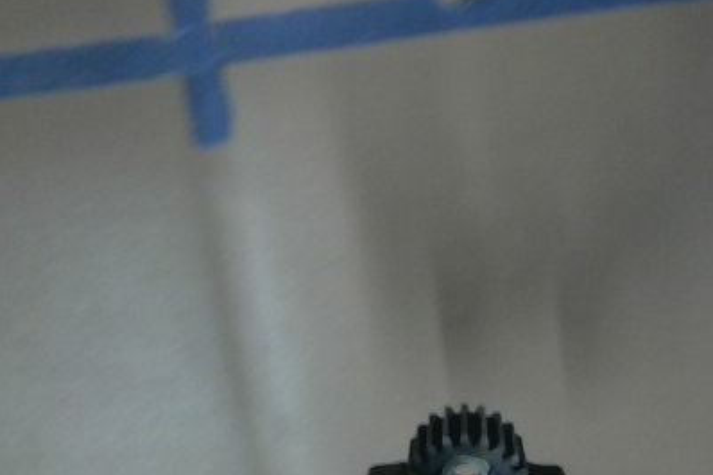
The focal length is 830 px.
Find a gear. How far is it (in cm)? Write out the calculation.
Position in the image: (464, 459)
Edges: (409, 470), (527, 470)
Apparent span = 527 - 409 = 118 px
True span ≈ 2.1 cm
Distance = focal length * true span / apparent span = 830 * 2.1 / 118 = 14.8 cm
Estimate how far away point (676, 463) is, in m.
0.208
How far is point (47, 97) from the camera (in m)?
0.185
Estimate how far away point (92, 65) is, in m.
0.185
